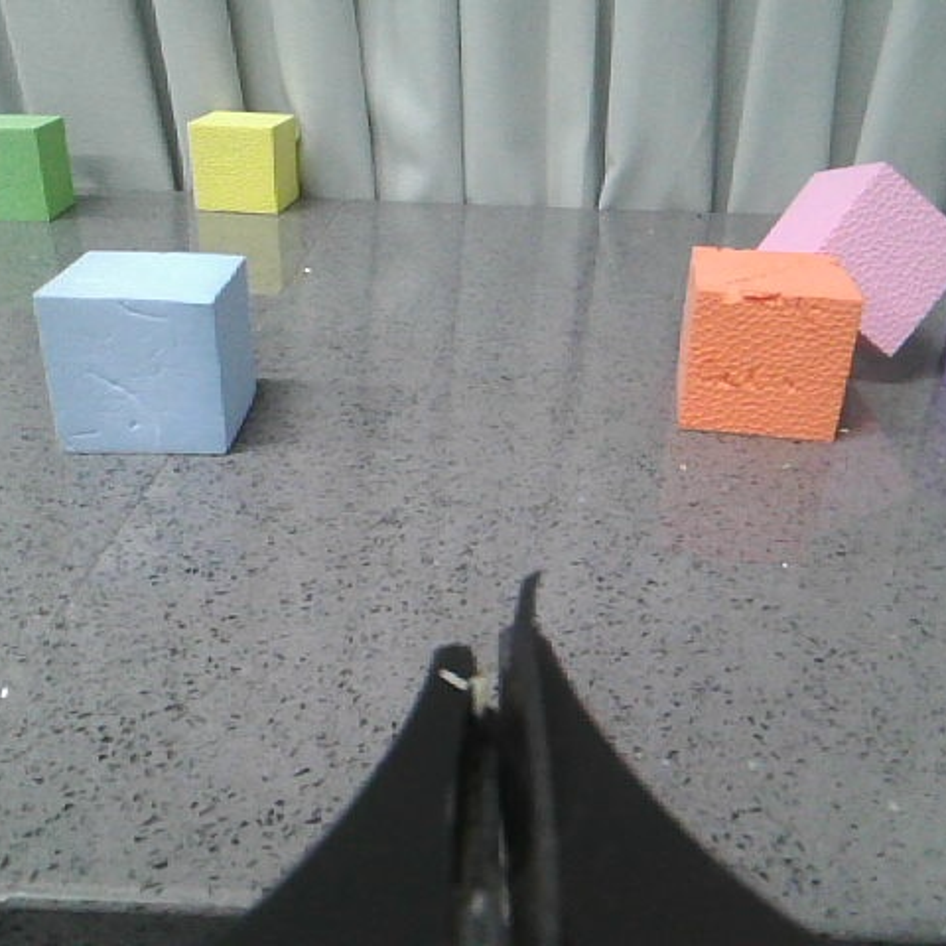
In the left-right direction, the block at pixel <148, 353> is displaced from the claw by 0.12 m left.
The camera's distance to the block at pixel <148, 353> comes out to 0.34 m.
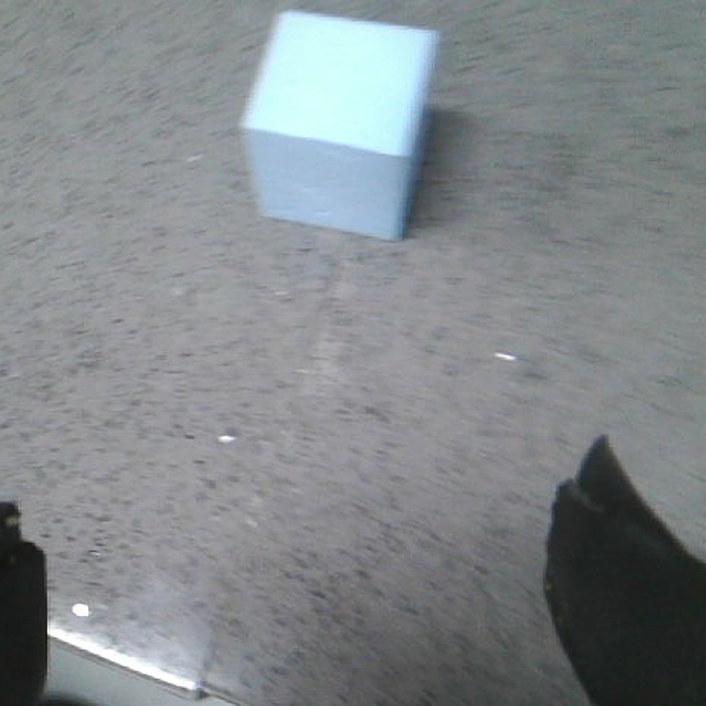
In the left-right direction, the block at pixel <334, 119> is displaced from the claw by 0.02 m right.
The camera's distance to the block at pixel <334, 119> comes out to 0.27 m.
